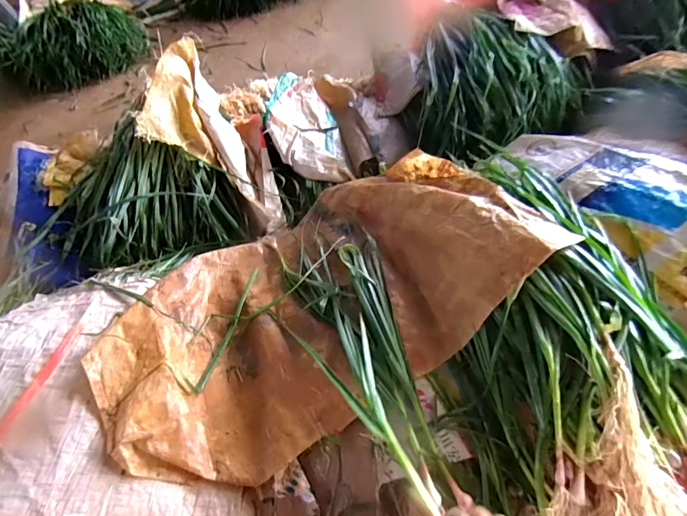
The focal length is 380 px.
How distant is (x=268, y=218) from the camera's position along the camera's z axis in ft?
3.219

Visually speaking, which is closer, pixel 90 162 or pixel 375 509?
pixel 375 509

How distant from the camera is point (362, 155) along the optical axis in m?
1.069

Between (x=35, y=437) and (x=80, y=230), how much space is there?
0.528 metres

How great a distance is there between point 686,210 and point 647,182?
0.084 meters

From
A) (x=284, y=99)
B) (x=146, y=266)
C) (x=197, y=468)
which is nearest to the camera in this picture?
(x=197, y=468)

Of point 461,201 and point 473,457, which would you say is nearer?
point 473,457

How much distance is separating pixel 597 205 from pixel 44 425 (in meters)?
0.993

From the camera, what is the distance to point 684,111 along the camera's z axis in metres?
0.793

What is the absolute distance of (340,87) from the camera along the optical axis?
1195 mm

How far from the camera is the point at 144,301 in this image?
71.0 centimetres

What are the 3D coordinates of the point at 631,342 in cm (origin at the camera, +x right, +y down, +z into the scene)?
(38.7, 11.3, 50.9)

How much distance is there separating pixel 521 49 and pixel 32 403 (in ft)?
4.046

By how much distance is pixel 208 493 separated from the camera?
56.2 centimetres

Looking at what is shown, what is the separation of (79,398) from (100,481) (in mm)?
137

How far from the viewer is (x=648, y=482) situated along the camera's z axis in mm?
430

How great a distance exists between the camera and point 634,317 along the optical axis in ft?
1.686

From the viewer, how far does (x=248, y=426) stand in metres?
0.606

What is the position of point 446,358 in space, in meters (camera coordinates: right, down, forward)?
(0.158, 0.155, 0.584)

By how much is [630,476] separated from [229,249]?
0.781 metres

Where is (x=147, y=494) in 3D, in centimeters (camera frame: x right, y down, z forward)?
(-28.0, 33.8, 54.3)

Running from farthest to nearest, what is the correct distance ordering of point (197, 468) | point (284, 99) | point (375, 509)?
point (284, 99) → point (197, 468) → point (375, 509)

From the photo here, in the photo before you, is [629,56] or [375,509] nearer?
[375,509]
